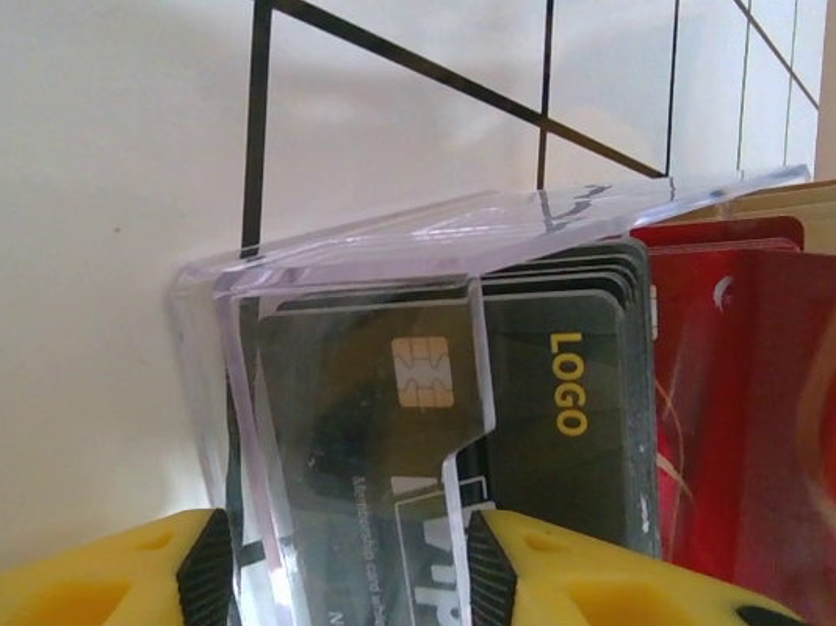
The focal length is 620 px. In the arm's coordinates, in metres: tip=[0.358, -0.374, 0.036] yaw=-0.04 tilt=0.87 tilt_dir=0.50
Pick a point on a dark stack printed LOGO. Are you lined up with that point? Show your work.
Dark stack printed LOGO: pixel (529, 406)
Spot straight below the gripper: (280, 511)
Gap right in the picture ~ 0.014 m
Gap up in the picture ~ 0.022 m
Picture right, in the arm's axes = (cos(yaw), sin(yaw)) = (cos(-0.04), sin(-0.04)) = (0.999, -0.040)
Picture up, in the arm's axes = (-sin(yaw), cos(yaw)) = (0.040, 0.999)
Move = gap right * picture right + gap up * picture up = 0.014 * (0.999, -0.040) + 0.022 * (0.040, 0.999) = (0.015, 0.021) m
Goal = tip + move = (0.358, -0.374) + (0.015, 0.021) = (0.373, -0.353) m
Length of the move = sqrt(0.015**2 + 0.021**2) = 0.026 m
Lined up (within 0.02 m)? 0.026 >= 0.02, so no
